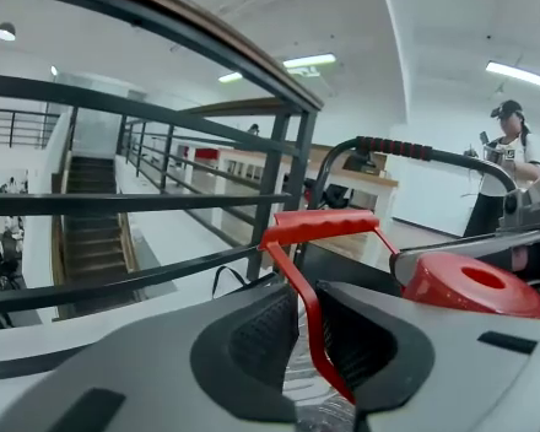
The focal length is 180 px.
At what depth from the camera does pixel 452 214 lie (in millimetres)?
2678

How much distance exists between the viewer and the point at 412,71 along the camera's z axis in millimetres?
2112

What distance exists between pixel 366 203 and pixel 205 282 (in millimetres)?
3876

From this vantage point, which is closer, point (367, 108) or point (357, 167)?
point (357, 167)

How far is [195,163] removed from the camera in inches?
51.13

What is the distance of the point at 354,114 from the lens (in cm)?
368.5

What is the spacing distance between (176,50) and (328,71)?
439.8 centimetres

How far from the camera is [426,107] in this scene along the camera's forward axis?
2.54 meters

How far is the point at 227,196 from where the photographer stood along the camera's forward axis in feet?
1.65

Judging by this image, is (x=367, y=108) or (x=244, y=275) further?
(x=367, y=108)

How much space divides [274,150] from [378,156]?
3957 mm

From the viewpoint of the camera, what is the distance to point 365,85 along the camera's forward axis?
321.6cm

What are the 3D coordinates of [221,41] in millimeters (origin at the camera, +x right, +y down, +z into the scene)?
(-125, -372, 306)

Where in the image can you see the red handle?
(320, 226)

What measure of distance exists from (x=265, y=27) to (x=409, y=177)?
4.39 meters

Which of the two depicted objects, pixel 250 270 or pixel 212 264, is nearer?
pixel 212 264

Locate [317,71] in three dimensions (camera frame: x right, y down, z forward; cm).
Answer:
(87.0, -295.0, 304.4)

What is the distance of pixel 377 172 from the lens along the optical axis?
873 mm
